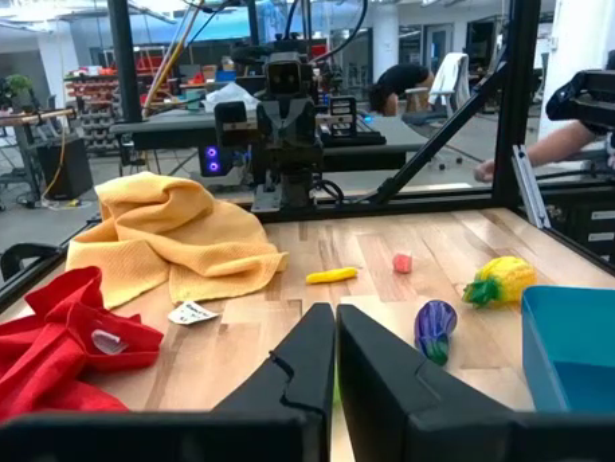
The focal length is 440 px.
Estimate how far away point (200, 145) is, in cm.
111.7
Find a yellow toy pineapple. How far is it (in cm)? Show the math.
Pixel: (506, 275)
Edge pixels: (470, 284), (535, 276)
Apparent size = √((535 − 470)² + (284 − 276)²) = 65 px
Real size ≈ 6.6 cm
Depth = focal length × real size ÷ apparent size = 440 × 6.6 ÷ 65 = 44.7 cm
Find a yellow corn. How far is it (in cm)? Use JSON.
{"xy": [321, 277], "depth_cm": 54.0}
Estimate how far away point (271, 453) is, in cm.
3.5
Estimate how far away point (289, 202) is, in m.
0.766
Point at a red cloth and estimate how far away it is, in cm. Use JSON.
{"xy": [2, 375], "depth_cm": 35.0}
